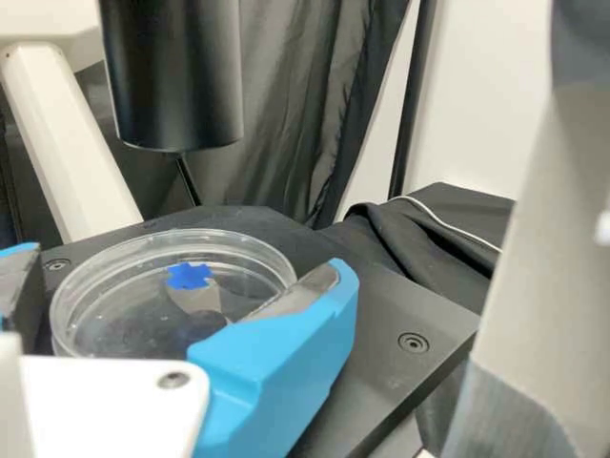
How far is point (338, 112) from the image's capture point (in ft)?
3.707

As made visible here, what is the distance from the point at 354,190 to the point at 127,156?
599mm

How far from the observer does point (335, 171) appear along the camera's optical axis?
121.8 centimetres

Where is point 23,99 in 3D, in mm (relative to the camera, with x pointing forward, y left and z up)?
(269, 183, 83)

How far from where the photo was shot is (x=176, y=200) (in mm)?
1022

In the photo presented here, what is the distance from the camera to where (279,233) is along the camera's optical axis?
0.854 ft

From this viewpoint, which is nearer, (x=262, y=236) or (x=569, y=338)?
(x=569, y=338)

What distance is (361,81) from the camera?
3.453ft

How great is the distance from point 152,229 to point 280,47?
0.803 meters

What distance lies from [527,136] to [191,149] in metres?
0.825

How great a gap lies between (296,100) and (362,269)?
89.7 cm

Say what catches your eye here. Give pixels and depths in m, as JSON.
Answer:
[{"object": "black stage", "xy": [380, 297], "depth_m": 0.203}]

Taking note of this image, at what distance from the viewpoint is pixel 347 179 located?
1197 mm

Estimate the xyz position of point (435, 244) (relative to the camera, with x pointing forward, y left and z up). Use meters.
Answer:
(0.656, -0.199, -0.026)

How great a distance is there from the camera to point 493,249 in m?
0.639

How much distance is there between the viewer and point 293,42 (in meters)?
0.959

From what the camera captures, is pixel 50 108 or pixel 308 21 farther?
pixel 308 21

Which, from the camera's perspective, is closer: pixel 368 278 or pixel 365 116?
pixel 368 278
